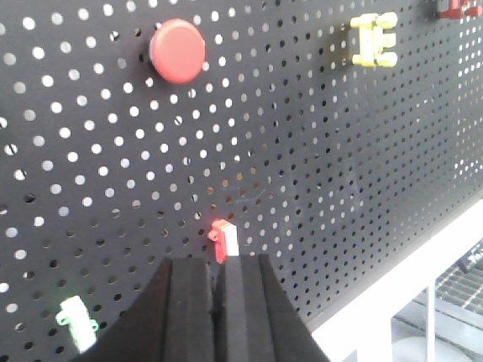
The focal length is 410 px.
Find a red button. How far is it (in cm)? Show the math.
Position in the image: (176, 49)
Edge pixels: (156, 29), (199, 72)
Size in the image = √((199 - 156)² + (72 - 29)²) = 61 px
Real size ≈ 3.7 cm
Depth = focal length · real size / size in the image = 410 · 3.7 / 61 = 24.9 cm
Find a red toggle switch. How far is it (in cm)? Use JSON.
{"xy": [223, 238], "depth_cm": 32.9}
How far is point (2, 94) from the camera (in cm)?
23.2
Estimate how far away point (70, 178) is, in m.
0.264
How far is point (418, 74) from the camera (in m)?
0.466
